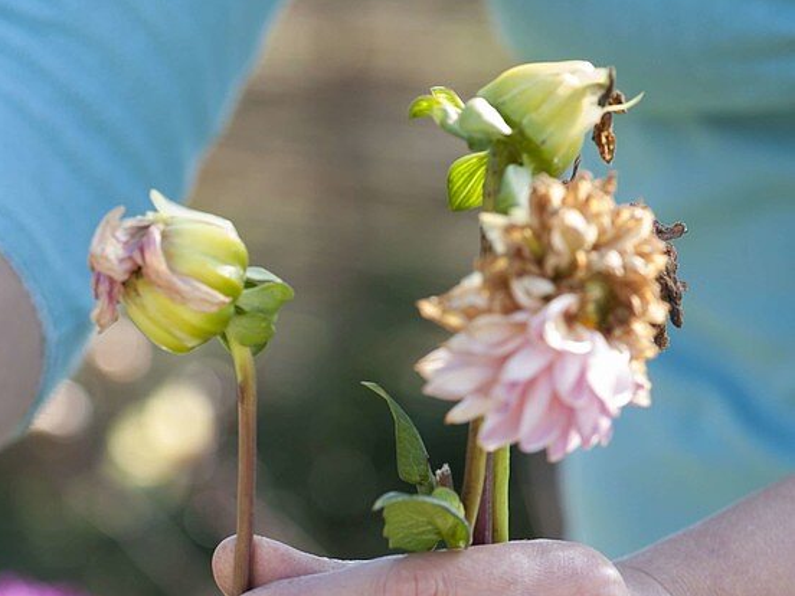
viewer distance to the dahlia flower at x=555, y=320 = 0.57 m.
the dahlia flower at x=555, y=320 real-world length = 0.07 m.
